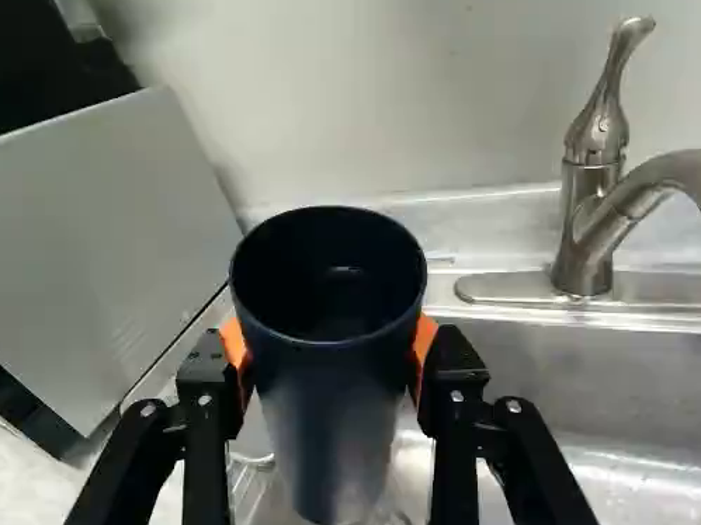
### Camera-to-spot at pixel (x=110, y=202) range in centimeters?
36.6

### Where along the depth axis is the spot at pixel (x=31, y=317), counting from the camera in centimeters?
30.1

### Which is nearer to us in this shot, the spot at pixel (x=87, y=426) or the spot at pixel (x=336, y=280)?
spot at pixel (x=336, y=280)

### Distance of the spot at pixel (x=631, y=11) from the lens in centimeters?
32.4

